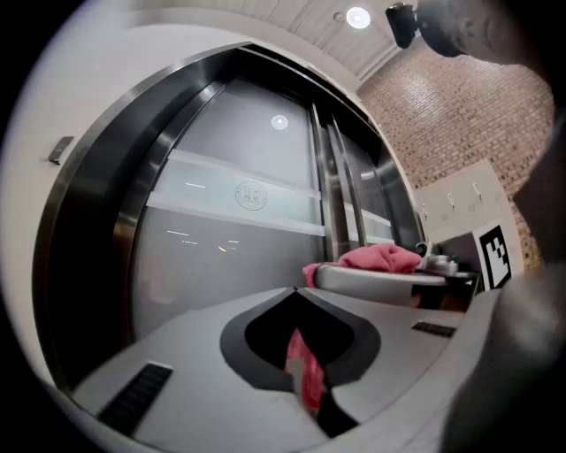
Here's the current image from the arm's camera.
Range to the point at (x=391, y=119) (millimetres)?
About 1576mm

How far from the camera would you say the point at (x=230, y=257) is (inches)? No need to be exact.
About 16in

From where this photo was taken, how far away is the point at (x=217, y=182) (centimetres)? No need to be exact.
About 46cm

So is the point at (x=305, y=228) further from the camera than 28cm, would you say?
Yes

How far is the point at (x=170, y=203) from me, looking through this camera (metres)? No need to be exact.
About 0.36m

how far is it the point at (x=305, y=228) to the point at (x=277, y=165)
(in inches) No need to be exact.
About 13in

